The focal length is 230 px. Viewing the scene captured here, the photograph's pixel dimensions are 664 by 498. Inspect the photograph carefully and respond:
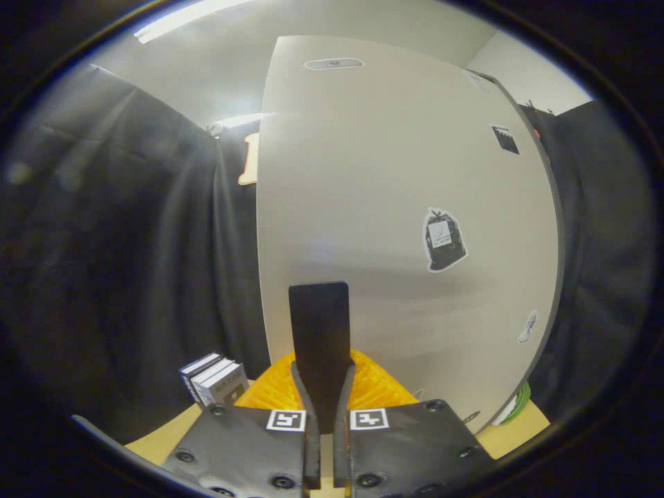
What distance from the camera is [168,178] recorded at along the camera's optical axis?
0.647 m

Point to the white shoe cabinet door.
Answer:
(391, 208)

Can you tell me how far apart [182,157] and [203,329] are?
0.799m

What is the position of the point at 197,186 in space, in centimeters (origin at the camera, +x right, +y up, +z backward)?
(-54.8, 30.1, -78.1)

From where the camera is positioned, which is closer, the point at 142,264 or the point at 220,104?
the point at 142,264

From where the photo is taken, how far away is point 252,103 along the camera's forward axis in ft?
5.799

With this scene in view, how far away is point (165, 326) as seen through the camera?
1.948 ft

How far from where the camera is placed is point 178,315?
0.654 m

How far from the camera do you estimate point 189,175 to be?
2.427ft

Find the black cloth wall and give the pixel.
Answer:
(121, 263)

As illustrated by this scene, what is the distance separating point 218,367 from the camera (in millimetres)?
463

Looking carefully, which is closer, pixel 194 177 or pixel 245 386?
pixel 245 386

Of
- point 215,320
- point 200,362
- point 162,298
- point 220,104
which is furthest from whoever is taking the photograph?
point 220,104

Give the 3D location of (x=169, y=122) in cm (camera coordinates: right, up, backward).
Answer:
(-65.8, 61.2, -60.0)

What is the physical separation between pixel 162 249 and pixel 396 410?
0.841 meters

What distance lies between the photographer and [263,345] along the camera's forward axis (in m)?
0.811

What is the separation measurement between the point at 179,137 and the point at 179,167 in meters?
0.159

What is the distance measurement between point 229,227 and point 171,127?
58.1 cm

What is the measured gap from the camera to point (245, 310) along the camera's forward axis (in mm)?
819
